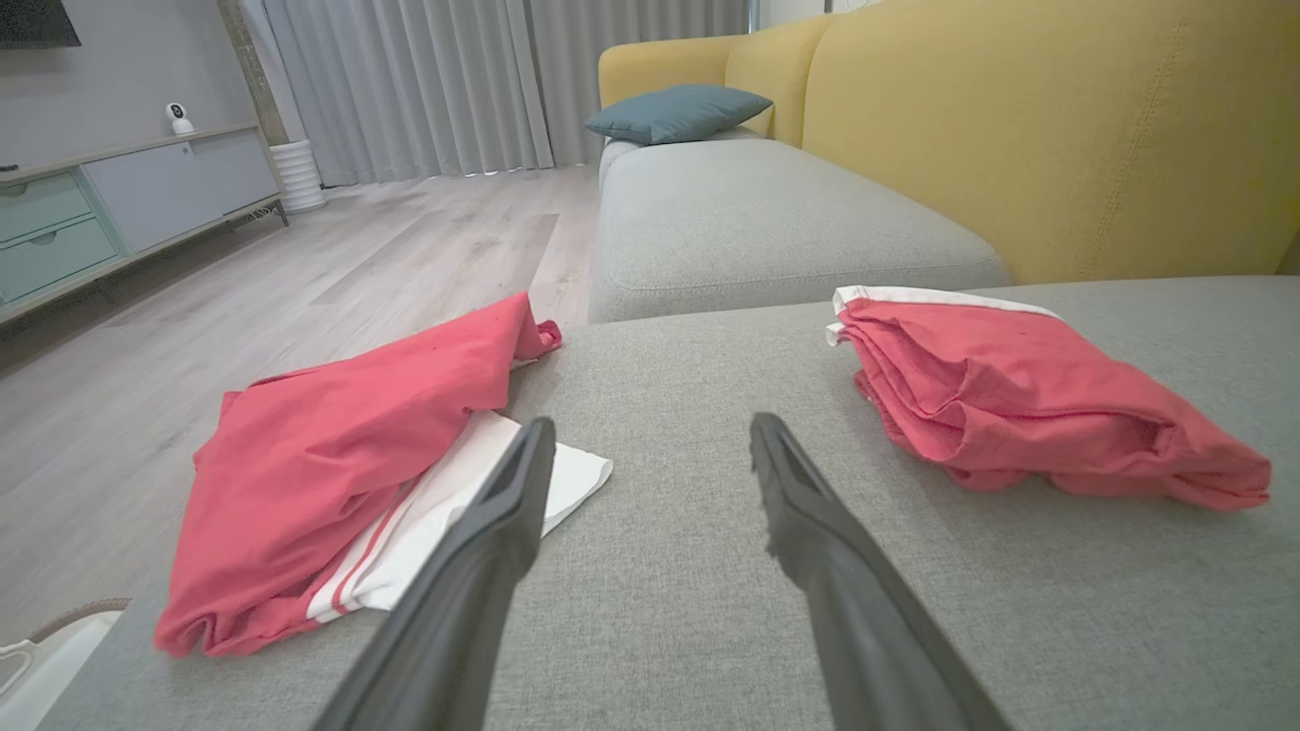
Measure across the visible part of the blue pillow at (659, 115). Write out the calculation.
True size ≈ 64.0 cm
Edge pixels: (586, 123), (770, 104)
Apparent size = √((770 − 586)² + (123 − 104)²) = 185 px
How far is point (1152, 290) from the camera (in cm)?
43.8
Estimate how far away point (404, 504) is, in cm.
26.7
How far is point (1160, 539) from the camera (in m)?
0.212
